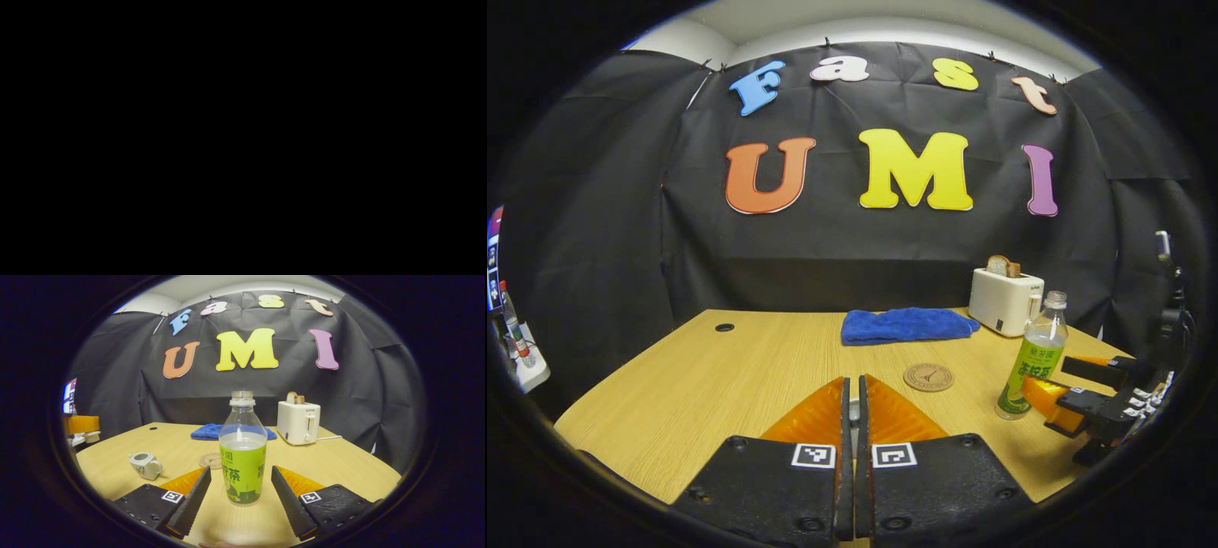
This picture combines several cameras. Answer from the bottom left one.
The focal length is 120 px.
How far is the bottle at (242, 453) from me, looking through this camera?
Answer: around 13.4 cm
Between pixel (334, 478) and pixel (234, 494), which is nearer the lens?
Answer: pixel (234, 494)
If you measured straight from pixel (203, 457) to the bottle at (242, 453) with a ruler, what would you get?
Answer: around 26.5 cm
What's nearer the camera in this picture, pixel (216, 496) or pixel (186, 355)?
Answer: pixel (216, 496)
